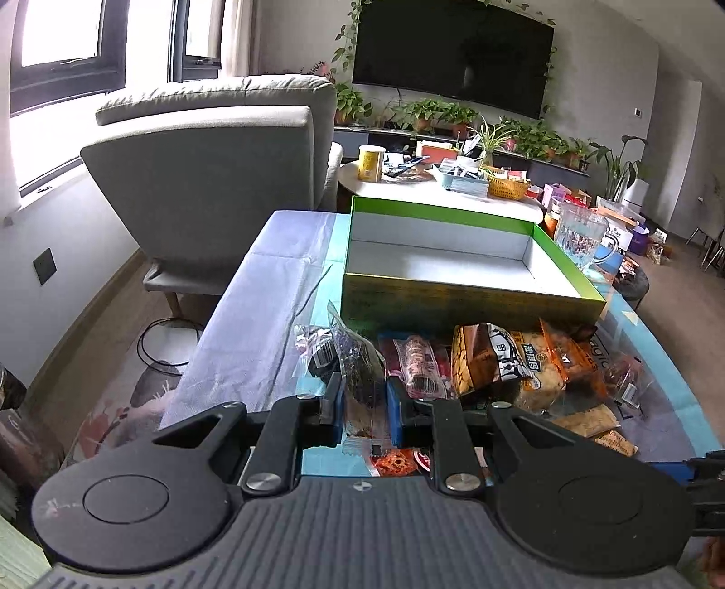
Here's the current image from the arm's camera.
grey armchair position in the image - (212, 181)
camera range to the empty green box at (457, 298) - 0.292 m
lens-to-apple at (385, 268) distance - not found
